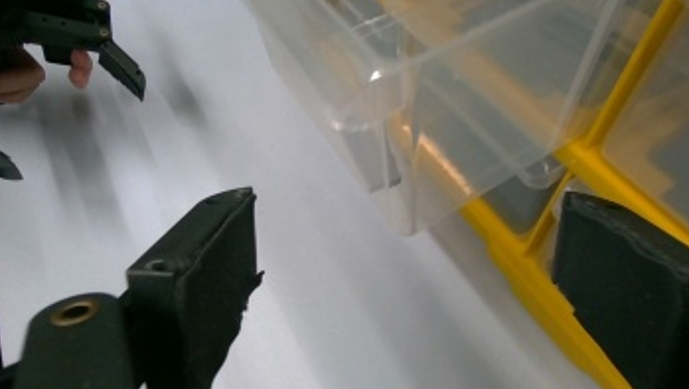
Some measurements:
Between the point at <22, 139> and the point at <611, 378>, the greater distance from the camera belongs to the point at <22, 139>.
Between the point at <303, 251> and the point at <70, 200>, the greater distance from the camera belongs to the point at <70, 200>.
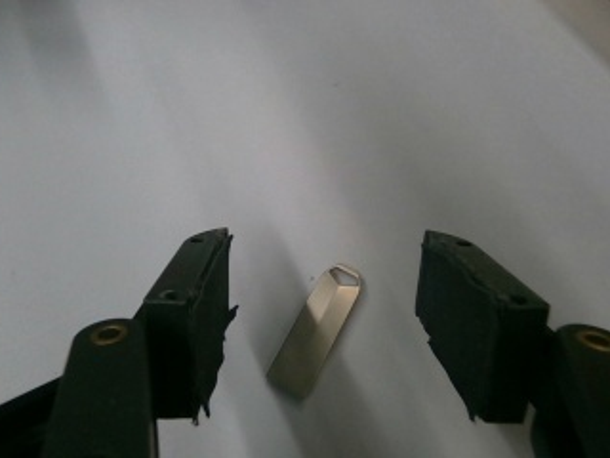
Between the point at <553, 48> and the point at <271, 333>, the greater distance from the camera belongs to the point at <553, 48>.
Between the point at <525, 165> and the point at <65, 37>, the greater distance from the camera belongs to the point at <65, 37>.
